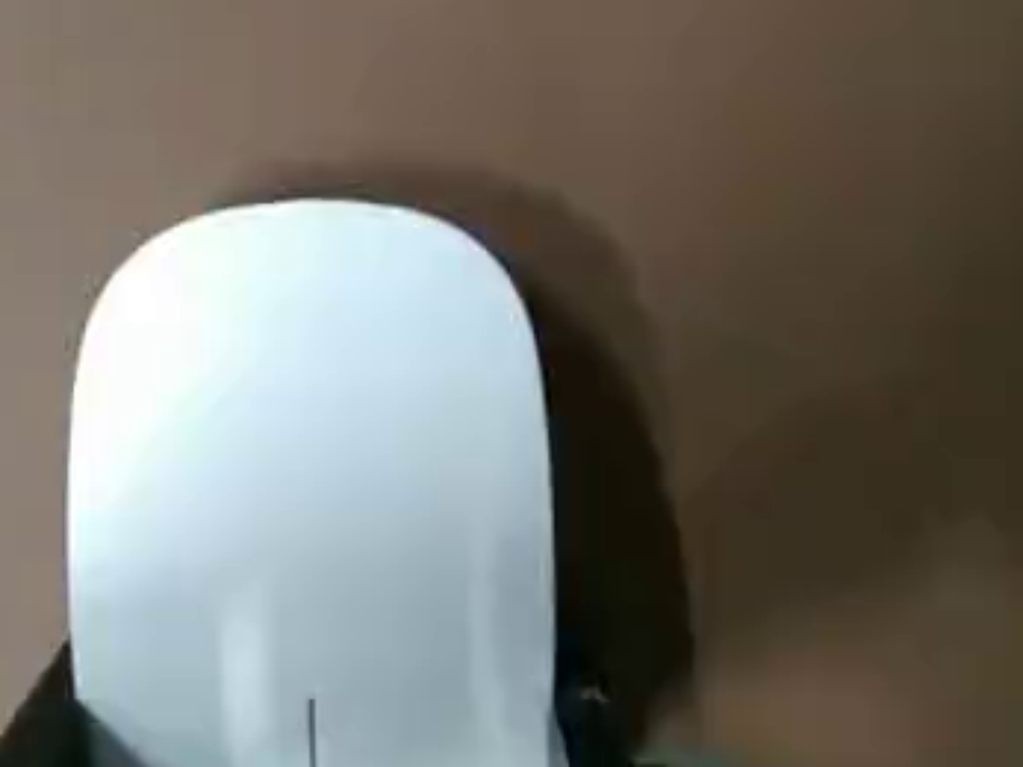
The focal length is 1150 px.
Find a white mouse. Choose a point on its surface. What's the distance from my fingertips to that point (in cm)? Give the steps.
Where the fingertips would meet: at (333, 679), depth: about 15.6 cm
White mouse: at (316, 547), depth: about 13.2 cm
Ahead = object depth - fingertip depth = 13.2 - 15.6 = -2.4 cm
Right of the fingertips: about -0.1 cm
Down from the fingertips: about -2.4 cm
Total distance = sqrt(ahead^2 + right^2 + down^2) = sqrt((-2.4)^2 + (-0.1)^2 + (-2.4)^2) = 3.4 cm
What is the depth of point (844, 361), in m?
0.150
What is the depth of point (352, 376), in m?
0.133
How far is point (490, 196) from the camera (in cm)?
14.8
